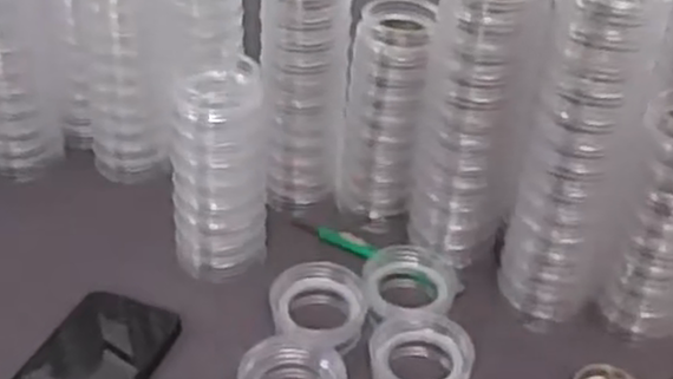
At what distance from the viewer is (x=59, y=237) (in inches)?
28.97

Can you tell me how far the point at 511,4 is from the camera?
561 millimetres

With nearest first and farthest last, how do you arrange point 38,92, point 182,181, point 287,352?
point 287,352 < point 182,181 < point 38,92

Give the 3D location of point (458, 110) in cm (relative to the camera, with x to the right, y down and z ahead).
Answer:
(8.6, -5.6, 61.9)

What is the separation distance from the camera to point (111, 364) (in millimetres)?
593

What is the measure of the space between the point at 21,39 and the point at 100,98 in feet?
0.260

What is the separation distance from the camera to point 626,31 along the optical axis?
20.55 inches

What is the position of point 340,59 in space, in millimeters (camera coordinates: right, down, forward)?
(3, -102, 682)

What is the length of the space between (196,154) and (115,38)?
0.136 metres

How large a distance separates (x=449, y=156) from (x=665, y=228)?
0.512 feet

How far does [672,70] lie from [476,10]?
0.541ft

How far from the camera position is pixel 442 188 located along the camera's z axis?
25.97 inches

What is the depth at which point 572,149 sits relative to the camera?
578mm

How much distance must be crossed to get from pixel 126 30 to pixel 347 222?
24.3 centimetres

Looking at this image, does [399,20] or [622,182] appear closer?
[622,182]

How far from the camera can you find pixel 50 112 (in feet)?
2.488

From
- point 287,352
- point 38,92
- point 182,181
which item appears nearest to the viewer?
point 287,352

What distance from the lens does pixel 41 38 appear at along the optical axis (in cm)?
72.4

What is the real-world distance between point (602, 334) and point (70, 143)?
0.487 m

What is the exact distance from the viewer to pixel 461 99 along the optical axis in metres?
0.614

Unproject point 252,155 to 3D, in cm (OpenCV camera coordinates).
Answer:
(-6.2, -2.5, 64.0)

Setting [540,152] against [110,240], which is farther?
[110,240]
